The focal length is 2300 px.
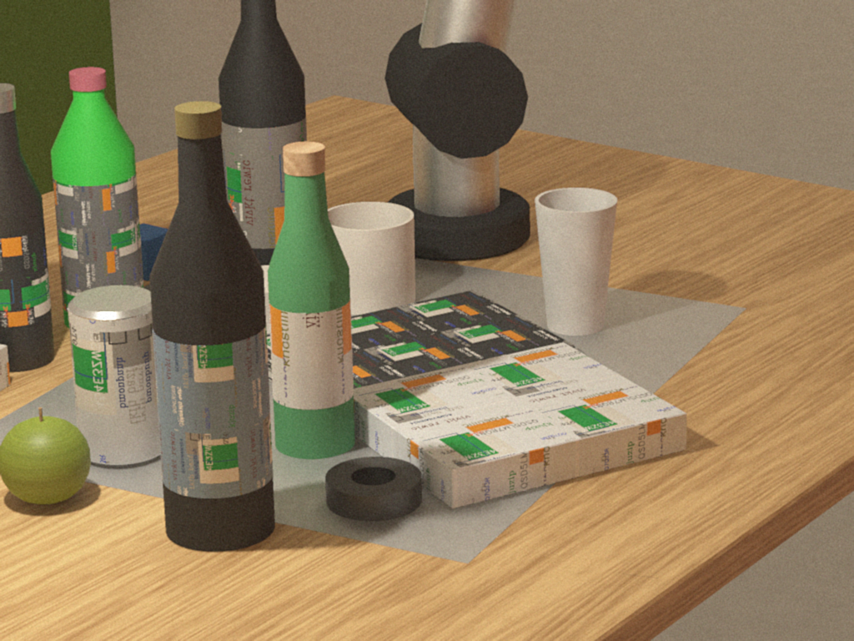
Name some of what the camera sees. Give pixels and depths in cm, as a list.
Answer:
- bottle (211, 356): 151.4 cm

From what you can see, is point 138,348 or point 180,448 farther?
point 138,348

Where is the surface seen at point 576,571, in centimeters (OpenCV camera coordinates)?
(9.9, 16.6, 152.8)

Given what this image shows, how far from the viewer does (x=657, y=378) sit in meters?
1.844

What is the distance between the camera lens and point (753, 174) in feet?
7.744

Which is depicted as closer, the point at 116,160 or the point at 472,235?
the point at 116,160

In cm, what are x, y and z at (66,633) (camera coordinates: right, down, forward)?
(-22.9, 19.8, 146.0)

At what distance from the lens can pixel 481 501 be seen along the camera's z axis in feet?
5.352

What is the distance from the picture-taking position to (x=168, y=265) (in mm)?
1509

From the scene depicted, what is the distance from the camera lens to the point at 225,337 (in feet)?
4.962

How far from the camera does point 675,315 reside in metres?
1.977

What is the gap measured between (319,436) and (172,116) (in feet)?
11.269

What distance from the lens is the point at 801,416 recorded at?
1.766 metres

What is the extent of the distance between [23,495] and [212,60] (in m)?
3.983

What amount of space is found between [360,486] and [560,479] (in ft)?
0.490

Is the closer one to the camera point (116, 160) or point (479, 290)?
point (116, 160)

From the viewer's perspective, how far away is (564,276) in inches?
75.41

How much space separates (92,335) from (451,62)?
53.7 centimetres
